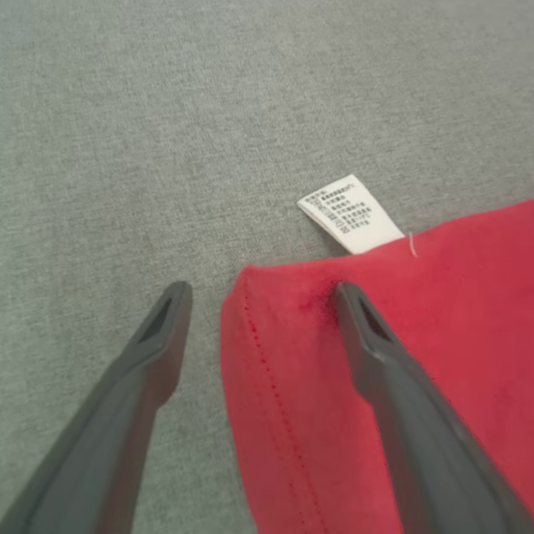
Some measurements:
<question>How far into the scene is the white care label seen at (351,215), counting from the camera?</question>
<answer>12.9 centimeters</answer>
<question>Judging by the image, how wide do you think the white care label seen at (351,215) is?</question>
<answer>2.9 centimeters</answer>
